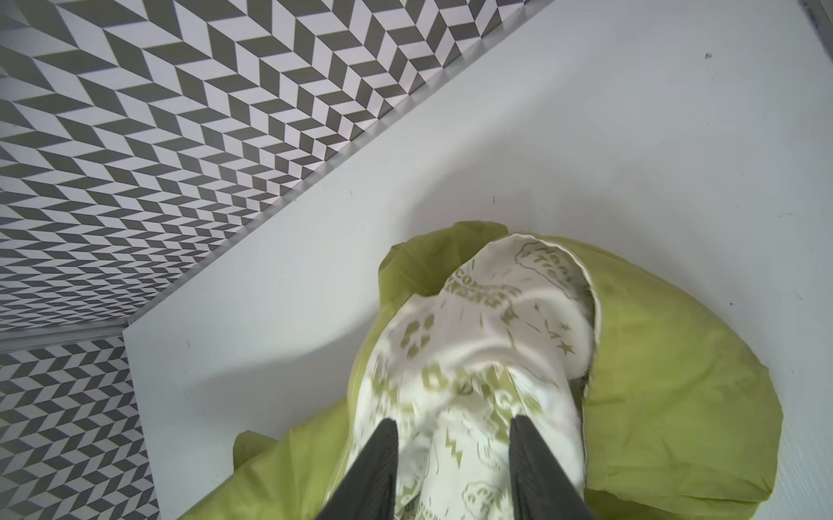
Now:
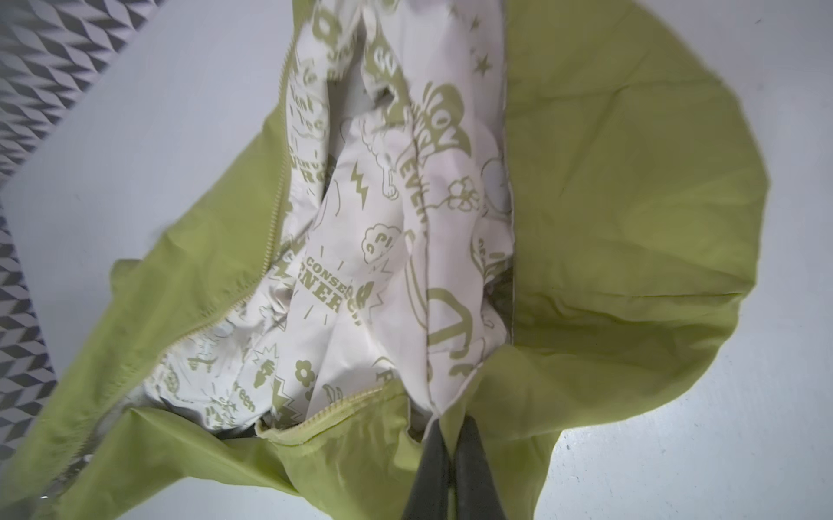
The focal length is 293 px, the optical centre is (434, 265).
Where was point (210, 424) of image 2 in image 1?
out of view
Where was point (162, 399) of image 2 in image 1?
out of view
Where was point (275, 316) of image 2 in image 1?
hidden
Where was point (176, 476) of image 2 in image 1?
out of view
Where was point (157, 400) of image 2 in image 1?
out of view
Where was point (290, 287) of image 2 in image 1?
hidden
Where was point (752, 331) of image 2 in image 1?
out of view
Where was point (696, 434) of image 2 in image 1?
out of view
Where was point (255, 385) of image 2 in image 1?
out of view
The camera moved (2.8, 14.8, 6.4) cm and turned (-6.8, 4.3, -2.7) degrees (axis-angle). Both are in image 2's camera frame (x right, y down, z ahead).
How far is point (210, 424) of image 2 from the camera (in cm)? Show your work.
In image 1: out of view, so can't triangulate
Estimated depth ≈ 30.3 cm
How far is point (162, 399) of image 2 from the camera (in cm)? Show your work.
In image 1: out of view, so can't triangulate
Estimated depth ≈ 32.5 cm
